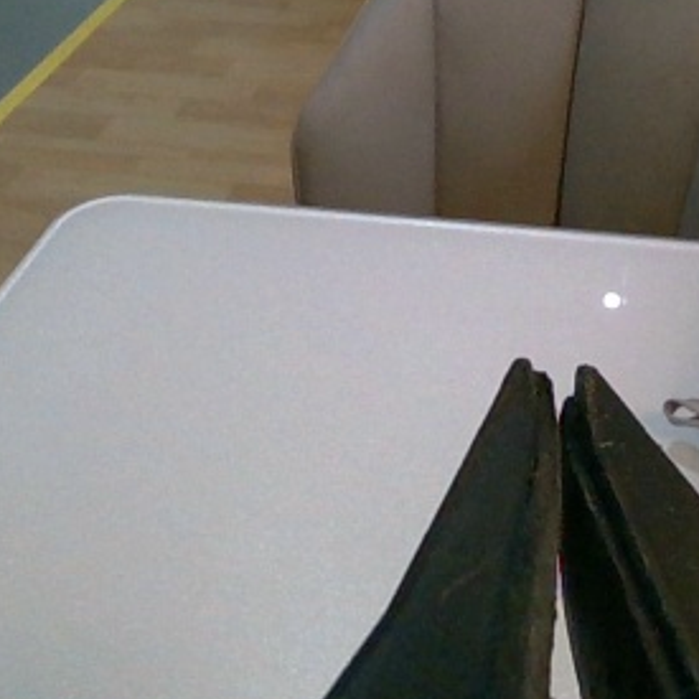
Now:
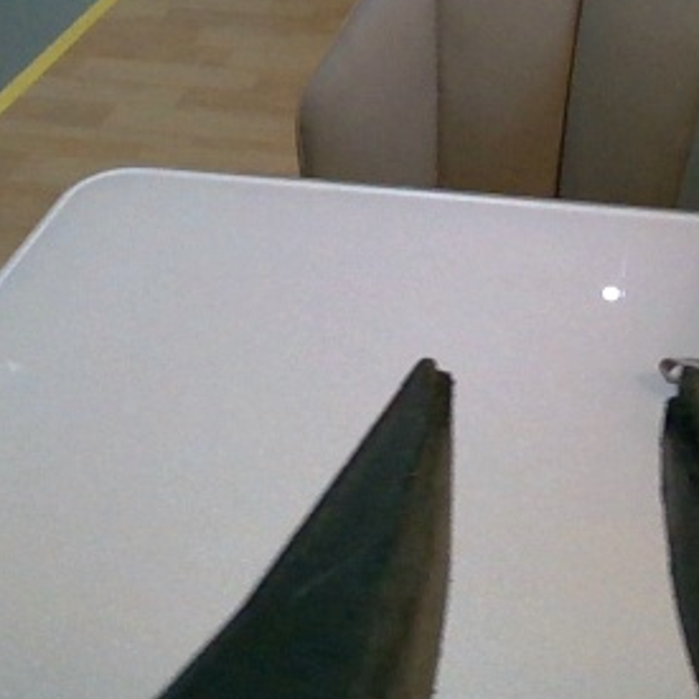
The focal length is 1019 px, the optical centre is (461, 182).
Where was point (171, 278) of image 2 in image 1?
[163, 311]
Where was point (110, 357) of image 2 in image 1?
[99, 395]
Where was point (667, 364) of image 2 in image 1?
[670, 405]
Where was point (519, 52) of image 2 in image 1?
[519, 74]
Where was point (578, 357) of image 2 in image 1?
hidden
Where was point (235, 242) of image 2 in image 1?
[228, 273]
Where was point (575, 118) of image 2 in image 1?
[576, 140]
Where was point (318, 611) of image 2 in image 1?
on the gripper
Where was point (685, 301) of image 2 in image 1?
[688, 335]
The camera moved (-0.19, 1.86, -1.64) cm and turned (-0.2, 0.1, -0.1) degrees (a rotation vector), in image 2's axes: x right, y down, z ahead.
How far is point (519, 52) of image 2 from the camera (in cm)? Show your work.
In image 1: (519, 74)
Lens distortion: small
With the camera's turn undone = (519, 74) rotated by (0.2, -0.1, 0.1) degrees = (517, 71)
Disparity in y = 71 - 52 = 19 px
Pixels from centre = 71 - 182 = -111 px
Depth = (focal length * move down - pixels from centre * move ahead) / disparity = (1019 * 1.86 - (-111) * (-1.64)) / 19 = (1895.34 - 182.04) / 19 = 1713.3 / 19 = 90.2 cm
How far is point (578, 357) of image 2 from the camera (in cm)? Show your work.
In image 1: hidden, so can't triangulate
Depth ~ 63.9 cm
